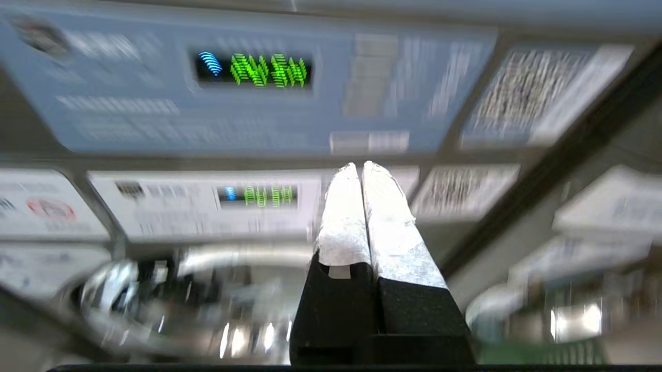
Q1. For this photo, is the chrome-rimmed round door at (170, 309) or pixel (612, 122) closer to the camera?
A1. Should be pixel (612, 122).

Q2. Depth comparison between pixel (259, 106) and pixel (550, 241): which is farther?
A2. Pixel (550, 241) is deeper.

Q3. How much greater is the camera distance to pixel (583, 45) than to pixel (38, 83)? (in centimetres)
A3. Just about 4.1cm.

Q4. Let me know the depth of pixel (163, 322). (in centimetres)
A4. I'd say 61.7cm.

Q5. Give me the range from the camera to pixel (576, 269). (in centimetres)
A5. Looks like 55.6cm.

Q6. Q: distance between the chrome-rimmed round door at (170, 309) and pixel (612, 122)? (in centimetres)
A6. I'd say 66.8cm.

